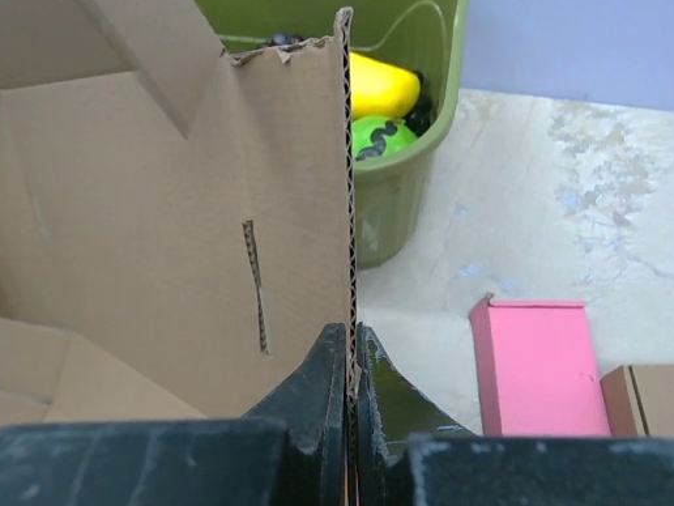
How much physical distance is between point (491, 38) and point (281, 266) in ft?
1.556

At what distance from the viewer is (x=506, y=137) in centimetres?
55.8

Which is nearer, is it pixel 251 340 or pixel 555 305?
pixel 251 340

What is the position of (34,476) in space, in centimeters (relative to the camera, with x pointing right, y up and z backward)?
(-1.9, -1.4, -3.2)

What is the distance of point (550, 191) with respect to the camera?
1.689 feet

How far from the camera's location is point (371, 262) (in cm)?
46.0

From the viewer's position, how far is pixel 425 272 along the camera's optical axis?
0.475 metres

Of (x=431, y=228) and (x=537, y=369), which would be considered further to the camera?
(x=431, y=228)

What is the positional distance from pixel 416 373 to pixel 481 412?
0.061 meters

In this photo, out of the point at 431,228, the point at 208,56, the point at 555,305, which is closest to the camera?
the point at 208,56

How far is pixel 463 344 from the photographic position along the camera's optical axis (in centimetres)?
43.4

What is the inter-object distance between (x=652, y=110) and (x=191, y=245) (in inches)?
22.14

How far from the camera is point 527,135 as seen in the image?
559 millimetres

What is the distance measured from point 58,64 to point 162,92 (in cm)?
10.7

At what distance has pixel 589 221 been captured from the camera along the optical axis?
493 millimetres

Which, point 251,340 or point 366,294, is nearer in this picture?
point 251,340

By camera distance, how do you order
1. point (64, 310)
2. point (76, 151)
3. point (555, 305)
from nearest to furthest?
point (76, 151)
point (64, 310)
point (555, 305)

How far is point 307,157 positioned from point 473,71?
49.9 cm

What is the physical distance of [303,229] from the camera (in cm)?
16.6

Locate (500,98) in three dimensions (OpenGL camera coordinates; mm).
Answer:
(189, 178, -593)

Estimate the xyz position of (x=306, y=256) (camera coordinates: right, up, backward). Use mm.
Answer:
(-10, -1, -169)

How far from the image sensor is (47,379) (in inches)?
14.79

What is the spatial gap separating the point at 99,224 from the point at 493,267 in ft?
1.094
